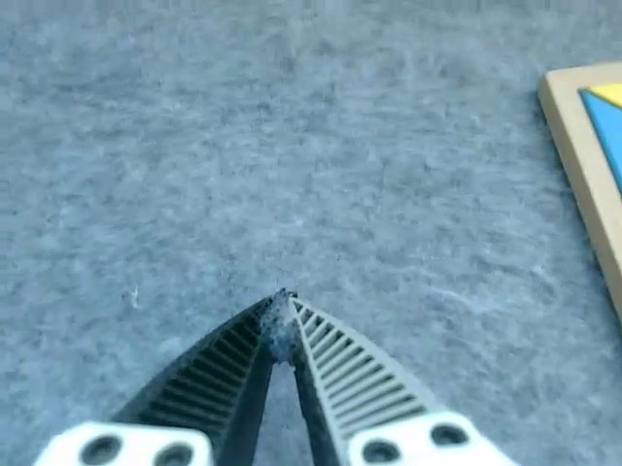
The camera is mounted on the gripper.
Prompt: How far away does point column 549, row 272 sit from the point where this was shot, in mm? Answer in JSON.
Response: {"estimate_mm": 143}

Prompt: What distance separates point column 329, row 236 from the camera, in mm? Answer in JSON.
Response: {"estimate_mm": 151}

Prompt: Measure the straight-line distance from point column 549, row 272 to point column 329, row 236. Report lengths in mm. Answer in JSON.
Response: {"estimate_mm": 72}

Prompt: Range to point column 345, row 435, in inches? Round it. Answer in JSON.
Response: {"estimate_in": 3}

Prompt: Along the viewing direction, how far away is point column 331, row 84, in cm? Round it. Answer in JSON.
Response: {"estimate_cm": 17}

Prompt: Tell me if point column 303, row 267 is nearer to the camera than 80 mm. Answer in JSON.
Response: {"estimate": false}

